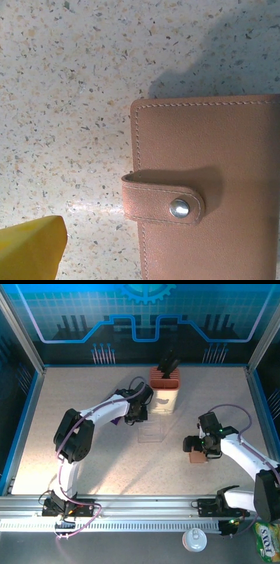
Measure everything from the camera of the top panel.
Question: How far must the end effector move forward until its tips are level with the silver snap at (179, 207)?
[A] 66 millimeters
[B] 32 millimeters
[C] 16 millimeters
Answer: [C] 16 millimeters

